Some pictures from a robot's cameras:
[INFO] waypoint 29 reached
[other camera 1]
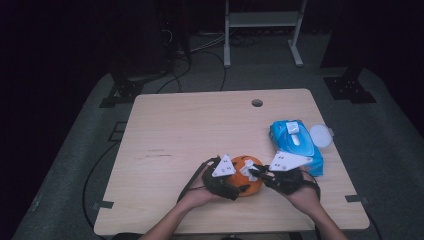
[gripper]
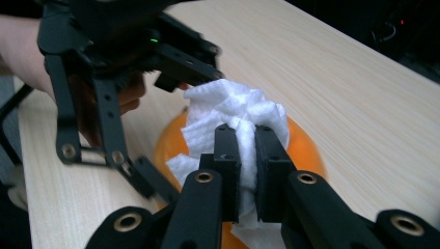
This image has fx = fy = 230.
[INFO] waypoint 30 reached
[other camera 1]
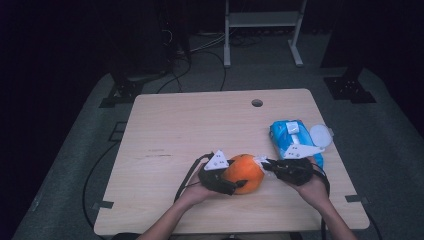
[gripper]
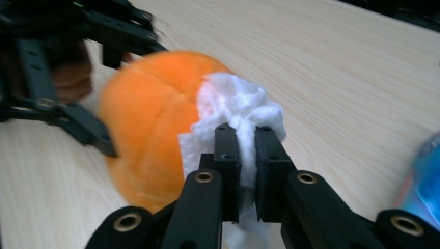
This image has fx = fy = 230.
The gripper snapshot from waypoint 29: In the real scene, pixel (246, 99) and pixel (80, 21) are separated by 0.089 meters, point to point.
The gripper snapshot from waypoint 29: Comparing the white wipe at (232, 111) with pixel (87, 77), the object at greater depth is pixel (87, 77).
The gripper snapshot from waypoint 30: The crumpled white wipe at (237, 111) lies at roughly 0.108 meters from the camera.
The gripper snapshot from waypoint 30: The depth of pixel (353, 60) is 0.320 meters.
